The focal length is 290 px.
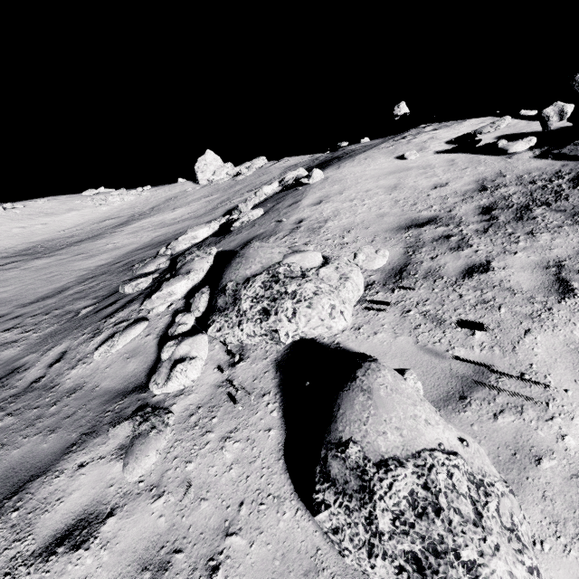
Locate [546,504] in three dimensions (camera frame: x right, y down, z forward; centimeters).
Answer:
(187, 156, 210)

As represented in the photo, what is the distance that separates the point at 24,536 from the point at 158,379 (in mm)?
1869

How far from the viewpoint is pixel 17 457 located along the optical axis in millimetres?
3711

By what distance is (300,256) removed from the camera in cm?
450

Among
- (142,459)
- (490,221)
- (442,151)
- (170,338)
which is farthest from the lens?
(442,151)

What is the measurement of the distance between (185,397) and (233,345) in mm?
997

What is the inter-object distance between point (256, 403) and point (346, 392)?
4.12ft

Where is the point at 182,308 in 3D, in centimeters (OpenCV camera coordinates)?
(-215, 37, 580)

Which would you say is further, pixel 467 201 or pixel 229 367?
pixel 467 201

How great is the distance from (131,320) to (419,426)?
5.62 meters

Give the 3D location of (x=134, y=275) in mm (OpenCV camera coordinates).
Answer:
(-5334, -482, 9953)

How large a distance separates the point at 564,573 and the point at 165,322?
5.71m

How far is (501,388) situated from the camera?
2930 millimetres

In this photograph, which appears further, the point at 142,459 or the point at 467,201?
the point at 467,201

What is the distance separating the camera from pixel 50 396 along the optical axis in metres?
4.87

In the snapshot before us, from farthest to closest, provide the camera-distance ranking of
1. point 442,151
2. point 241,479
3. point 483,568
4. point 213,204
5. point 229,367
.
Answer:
point 213,204 > point 442,151 > point 229,367 > point 241,479 > point 483,568

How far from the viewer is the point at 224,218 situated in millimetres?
12055

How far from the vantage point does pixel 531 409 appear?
2.70 metres

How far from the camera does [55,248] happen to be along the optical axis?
778 inches

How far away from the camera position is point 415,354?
3559 millimetres

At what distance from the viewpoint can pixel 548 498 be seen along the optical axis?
2.13m

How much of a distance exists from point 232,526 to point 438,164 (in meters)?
10.7

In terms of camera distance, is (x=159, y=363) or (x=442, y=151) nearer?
(x=159, y=363)
